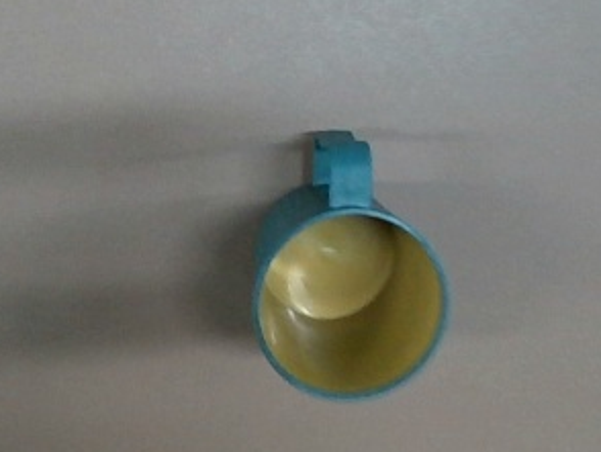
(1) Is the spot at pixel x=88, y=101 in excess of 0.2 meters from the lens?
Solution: yes
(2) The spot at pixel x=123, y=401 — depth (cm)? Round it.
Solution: That's 43 centimeters.
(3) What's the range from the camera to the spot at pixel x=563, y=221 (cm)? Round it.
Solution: I'd estimate 43 centimeters.
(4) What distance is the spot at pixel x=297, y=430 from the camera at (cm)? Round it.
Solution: Roughly 44 centimeters.
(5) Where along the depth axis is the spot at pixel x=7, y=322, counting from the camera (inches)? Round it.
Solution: Somewhere near 16 inches.
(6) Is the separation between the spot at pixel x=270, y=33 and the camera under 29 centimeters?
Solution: no
